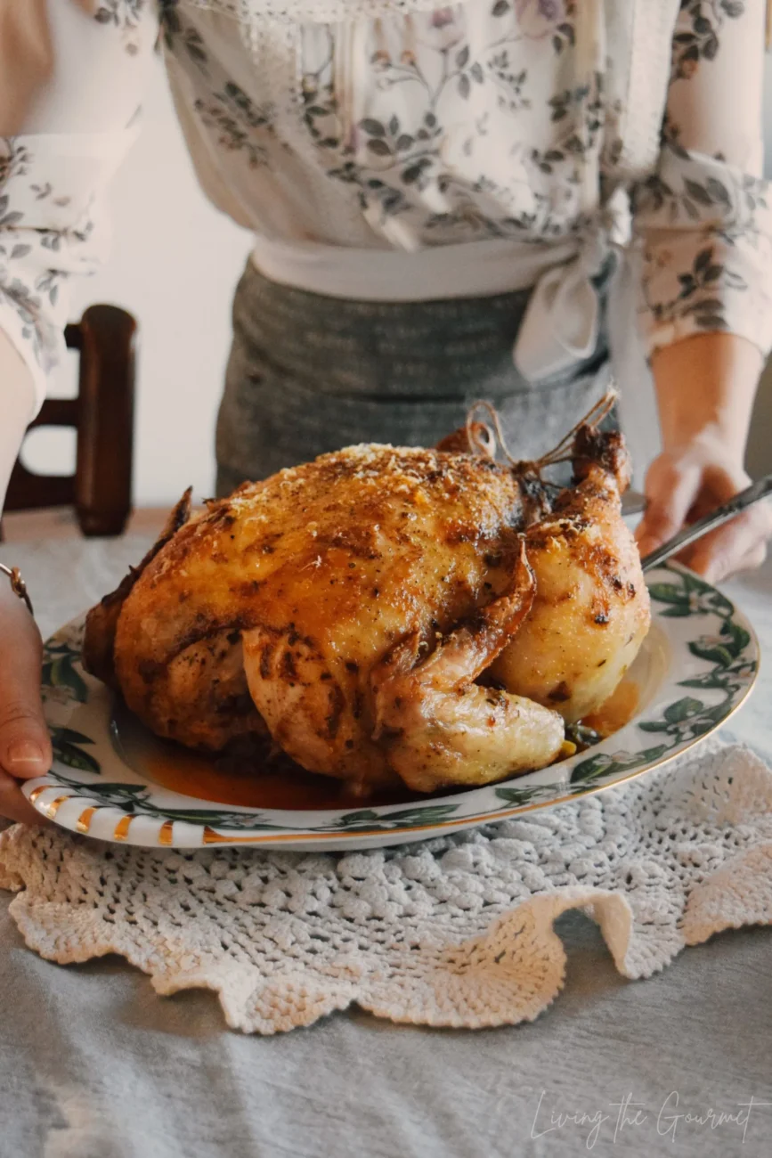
Work out whether the gray apron or the oval platter is the more distant one. Answer: gray apron
depth of the point at <356, 272>
Answer in m. Leave out the unit. Answer: 1.256
Find the distance between the point at <380, 0> and the camera. Answer in m. Leave out the unit. Answer: 1.089
